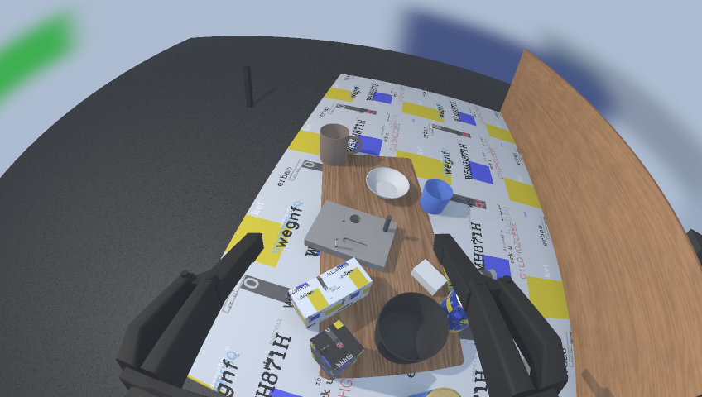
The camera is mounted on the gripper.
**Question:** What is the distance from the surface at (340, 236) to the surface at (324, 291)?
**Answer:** 0.160 metres

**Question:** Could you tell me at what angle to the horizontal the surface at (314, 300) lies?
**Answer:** 0°

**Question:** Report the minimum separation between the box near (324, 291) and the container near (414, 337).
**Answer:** 0.048 metres

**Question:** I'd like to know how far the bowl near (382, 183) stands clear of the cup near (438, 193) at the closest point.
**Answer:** 0.036 metres

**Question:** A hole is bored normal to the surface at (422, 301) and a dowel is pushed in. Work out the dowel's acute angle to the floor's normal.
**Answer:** 86°

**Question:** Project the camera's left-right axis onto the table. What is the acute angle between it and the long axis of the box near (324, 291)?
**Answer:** 34°

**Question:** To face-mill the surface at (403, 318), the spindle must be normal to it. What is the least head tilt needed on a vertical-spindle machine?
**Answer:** 0°

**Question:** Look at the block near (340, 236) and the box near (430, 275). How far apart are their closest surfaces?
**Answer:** 0.059 metres

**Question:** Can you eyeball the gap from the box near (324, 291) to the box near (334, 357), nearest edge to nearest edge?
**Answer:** 0.045 metres

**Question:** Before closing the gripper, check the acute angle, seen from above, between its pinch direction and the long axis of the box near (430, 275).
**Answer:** 50°

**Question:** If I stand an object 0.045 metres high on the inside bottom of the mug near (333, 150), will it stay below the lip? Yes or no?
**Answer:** yes

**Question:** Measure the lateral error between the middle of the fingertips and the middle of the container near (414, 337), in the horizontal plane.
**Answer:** 0.141 metres

